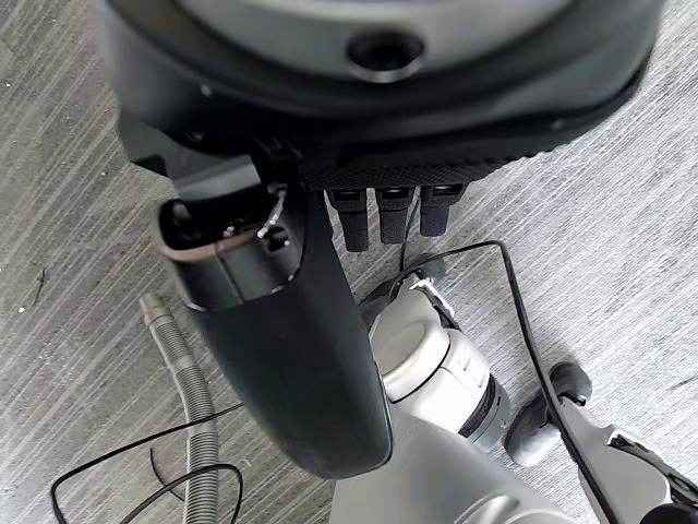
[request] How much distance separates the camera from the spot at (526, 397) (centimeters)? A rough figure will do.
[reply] About 61 centimeters.
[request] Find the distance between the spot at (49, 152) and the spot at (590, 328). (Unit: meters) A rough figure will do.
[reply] Approximately 1.11 meters.
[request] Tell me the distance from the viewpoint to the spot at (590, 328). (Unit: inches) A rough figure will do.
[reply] It's 23 inches away.
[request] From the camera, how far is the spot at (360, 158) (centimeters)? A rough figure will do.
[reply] That's 7 centimeters.
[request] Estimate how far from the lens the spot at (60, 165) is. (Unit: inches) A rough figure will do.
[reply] The spot at (60, 165) sits about 26 inches away.
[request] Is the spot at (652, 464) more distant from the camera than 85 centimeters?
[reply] nope
